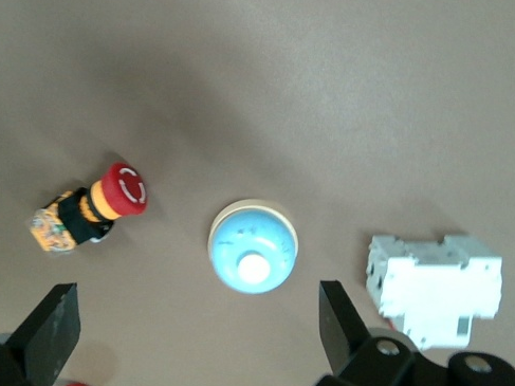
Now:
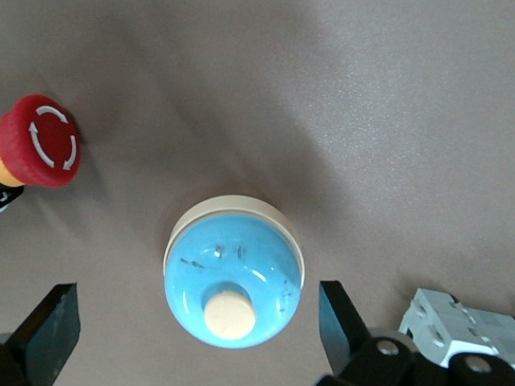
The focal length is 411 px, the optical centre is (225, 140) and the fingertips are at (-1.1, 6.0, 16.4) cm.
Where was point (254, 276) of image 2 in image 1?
[264, 243]
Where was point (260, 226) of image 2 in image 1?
[263, 215]
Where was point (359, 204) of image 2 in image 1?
[322, 189]
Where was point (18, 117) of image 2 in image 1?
[112, 177]
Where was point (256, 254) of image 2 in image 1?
[262, 230]
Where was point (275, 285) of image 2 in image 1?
[278, 245]
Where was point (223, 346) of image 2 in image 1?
[254, 291]
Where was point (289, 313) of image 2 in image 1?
[289, 262]
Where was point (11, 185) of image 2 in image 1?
[113, 218]
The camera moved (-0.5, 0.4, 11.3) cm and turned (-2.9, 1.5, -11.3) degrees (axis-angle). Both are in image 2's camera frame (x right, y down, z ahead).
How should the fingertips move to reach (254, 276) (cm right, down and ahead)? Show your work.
Same point in image 1: (264, 243)
Lens distortion: small
With the camera's turn undone = (264, 243) rotated by (2.9, -1.5, 11.3) degrees = (234, 226)
Parallax in y = 226 - 276 = -50 px
Pixels from centre = 226 - 140 = 86 px
Depth = (focal length * move down - pixels from centre * move ahead) / parallax = (411 * 0.4 - 86 * 11.3) / (-50) = (164.4 - 971.8) / (-50) = -807.4 / (-50) = 16.1 cm
Right of the camera = (x - centre x) * depth / focal length = (254 - 225) * 16.1 / 411 = 1.1 cm
Down from the camera = (y - centre y) * depth / focal length = (276 - 140) * 16.1 / 411 = 5.3 cm
Offset = (right, down, depth) - fingertips = (1.1, 5.3, 16.1) - (-1.1, 6.0, 16.4) = (2.2, -0.7, -0.3) cm
Would closing now pinch that exact spot? maybe
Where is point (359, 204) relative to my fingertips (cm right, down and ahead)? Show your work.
Same point in image 1: (322, 189)
Lens distortion: small
With the camera's turn undone = (322, 189) rotated by (2.9, -1.5, 11.3) degrees = (301, 185)
Parallax in x = 301 - 359 = -58 px
Pixels from centre = 301 - 225 = 76 px
Depth = (focal length * move right - pixels from centre * move ahead) / parallax = (411 * (-0.5) - 76 * 11.3) / (-58) = (-205.5 - 858.8) / (-58) = -1064.3 / (-58) = 18.3 cm
Right of the camera = (x - centre x) * depth / focal length = (359 - 225) * 18.3 / 411 = 6.0 cm
Down from the camera = (y - centre y) * depth / focal length = (204 - 140) * 18.3 / 411 = 2.8 cm
Offset = (right, down, depth) - fingertips = (6.0, 2.8, 18.3) - (-1.1, 6.0, 16.4) = (7.1, -3.2, 1.9) cm
Would closing now pinch that exact spot? no
